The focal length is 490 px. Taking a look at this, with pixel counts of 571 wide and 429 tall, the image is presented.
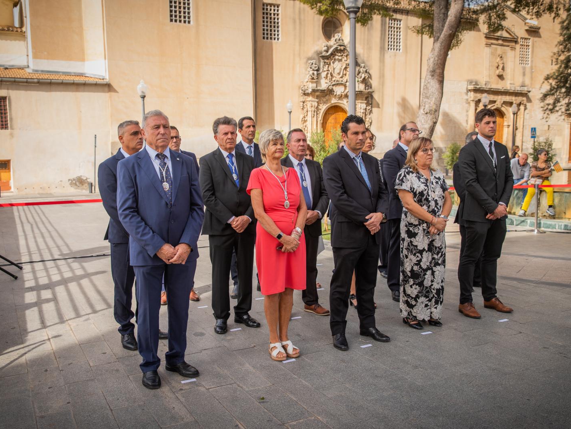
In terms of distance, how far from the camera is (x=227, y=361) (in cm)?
426

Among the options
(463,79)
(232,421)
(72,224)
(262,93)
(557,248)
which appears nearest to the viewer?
(232,421)

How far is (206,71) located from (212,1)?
11.6 ft

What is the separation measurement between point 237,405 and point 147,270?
1.22 meters

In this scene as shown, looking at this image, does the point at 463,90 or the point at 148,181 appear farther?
the point at 463,90

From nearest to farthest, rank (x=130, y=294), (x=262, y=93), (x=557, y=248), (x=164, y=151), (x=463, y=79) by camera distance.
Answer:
(x=164, y=151), (x=130, y=294), (x=557, y=248), (x=262, y=93), (x=463, y=79)

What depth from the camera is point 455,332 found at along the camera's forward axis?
490 cm

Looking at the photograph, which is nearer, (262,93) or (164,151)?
(164,151)

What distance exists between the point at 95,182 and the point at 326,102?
44.6 feet

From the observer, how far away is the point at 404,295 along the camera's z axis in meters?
5.15

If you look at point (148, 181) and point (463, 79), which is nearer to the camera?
point (148, 181)

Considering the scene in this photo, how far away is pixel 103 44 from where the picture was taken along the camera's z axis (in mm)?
24538

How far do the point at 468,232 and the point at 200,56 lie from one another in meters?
22.4

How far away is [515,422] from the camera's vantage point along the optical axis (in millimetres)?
3173

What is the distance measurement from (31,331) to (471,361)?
428 cm

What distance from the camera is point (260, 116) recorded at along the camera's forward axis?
2758 cm

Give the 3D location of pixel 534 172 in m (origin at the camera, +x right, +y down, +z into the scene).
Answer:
(6.37, -1.08, 12.51)

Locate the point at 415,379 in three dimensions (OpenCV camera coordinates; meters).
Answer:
(1.02, 1.29, 3.84)

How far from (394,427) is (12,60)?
96.1 ft

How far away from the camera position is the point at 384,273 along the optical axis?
727cm

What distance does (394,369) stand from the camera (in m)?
4.04

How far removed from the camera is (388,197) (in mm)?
4866

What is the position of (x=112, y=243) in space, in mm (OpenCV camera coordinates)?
(-1628, 274, 4674)
